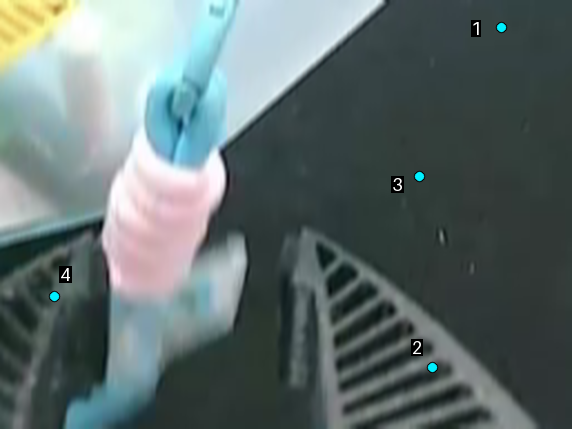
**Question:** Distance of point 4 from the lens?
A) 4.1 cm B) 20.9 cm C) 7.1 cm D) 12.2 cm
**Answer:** D

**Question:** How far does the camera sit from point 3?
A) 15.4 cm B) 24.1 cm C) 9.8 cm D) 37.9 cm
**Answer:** D

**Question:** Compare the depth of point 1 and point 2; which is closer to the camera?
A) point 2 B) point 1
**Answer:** A

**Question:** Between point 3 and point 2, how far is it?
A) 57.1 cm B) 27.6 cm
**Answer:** B

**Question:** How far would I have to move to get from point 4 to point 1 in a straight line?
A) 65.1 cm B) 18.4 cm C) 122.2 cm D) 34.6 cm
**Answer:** D

